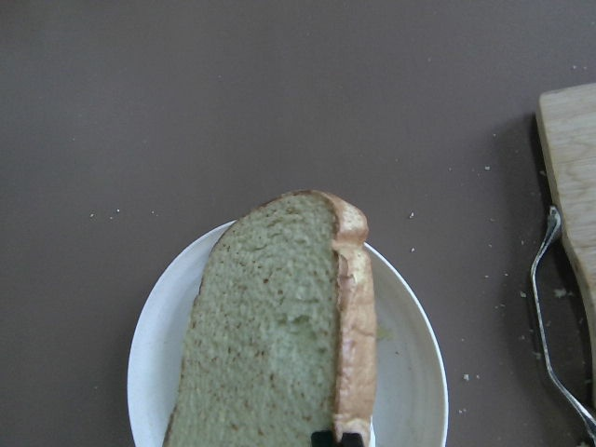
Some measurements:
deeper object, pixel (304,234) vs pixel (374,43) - pixel (374,43)
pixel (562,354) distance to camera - 22.1 centimetres
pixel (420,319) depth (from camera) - 22.6 centimetres
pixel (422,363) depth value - 23.3 centimetres
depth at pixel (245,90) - 32.7 centimetres
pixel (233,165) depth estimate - 31.8 centimetres
